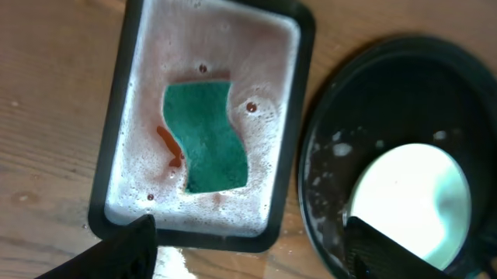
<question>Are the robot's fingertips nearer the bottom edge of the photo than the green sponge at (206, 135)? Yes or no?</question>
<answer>Yes.</answer>
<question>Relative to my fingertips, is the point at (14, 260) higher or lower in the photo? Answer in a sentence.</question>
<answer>The point at (14, 260) is lower in the photo.</answer>
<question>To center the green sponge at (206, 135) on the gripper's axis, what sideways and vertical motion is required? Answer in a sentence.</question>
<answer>To line the gripper up with the green sponge at (206, 135) in its own frame, it should move 0.045 metres to the left and 0.038 metres down.</answer>
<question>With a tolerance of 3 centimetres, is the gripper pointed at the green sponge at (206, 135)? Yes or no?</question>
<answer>no</answer>
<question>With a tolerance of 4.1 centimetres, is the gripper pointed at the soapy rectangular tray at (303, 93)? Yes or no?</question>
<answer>no</answer>
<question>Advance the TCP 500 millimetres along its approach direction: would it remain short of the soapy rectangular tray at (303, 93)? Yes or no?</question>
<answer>no</answer>
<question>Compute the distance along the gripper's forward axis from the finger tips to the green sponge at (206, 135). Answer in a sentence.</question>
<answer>In the gripper's forward direction, the gap from the tips to the green sponge at (206, 135) measures 0.166 metres.</answer>
